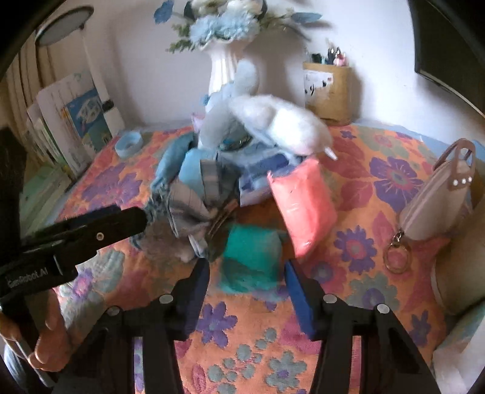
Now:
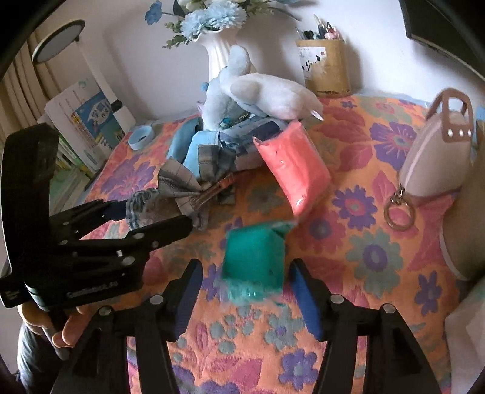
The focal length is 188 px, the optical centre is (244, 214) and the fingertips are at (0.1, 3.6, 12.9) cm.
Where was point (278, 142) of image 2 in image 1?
[294, 182]
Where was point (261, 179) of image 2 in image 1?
[261, 210]
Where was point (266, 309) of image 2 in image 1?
[267, 354]
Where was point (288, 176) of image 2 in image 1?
[298, 219]
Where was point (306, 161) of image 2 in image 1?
[318, 205]
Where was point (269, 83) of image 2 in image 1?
[284, 110]
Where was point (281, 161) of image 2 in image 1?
[294, 203]
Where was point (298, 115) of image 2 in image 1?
[313, 151]
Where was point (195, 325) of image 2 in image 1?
[191, 367]
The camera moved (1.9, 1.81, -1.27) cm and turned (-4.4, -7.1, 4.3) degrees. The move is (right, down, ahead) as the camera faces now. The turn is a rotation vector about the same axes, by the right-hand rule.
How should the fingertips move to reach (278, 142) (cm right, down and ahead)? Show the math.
In image 1: (294, 182)
Lens distortion: small
With the camera's turn undone = (294, 182) rotated by (4.4, 7.1, -4.3) degrees = (318, 160)
Shift in x = 318 - 278 = 40 px
Pixels from centre = 318 - 244 = 74 px
Depth = (focal length * move right - pixels from centre * move ahead) / shift = (188 * 1.9 - 74 * (-1.27)) / 40 = (357.2 - (-93.98)) / 40 = 451.18 / 40 = 11.3 cm
Right of the camera: about 2.2 cm
Down from the camera: about -4.7 cm
From the fingertips = (right, down, depth) - fingertips = (2.2, -4.7, 11.3) - (0.1, 3.6, 12.9) = (2.1, -8.3, -1.6) cm
Between the fingers? no
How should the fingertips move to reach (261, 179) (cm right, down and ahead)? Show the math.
In image 1: (261, 210)
Lens distortion: small
With the camera's turn undone = (261, 210) rotated by (4.4, 7.1, -4.3) degrees = (284, 193)
Shift in x = 284 - 261 = 23 px
Pixels from centre = 284 - 244 = 40 px
Depth = (focal length * move right - pixels from centre * move ahead) / shift = (188 * 1.9 - 40 * (-1.27)) / 23 = (357.2 - (-50.8)) / 23 = 408 / 23 = 17.7 cm
Right of the camera = (x - centre x) * depth / focal length = (261 - 244) * 17.7 / 188 = 1.6 cm
Down from the camera = (y - centre y) * depth / focal length = (179 - 214) * 17.7 / 188 = -3.3 cm
From the fingertips = (right, down, depth) - fingertips = (1.6, -3.3, 17.7) - (0.1, 3.6, 12.9) = (1.5, -6.9, 4.8) cm
Between the fingers? no
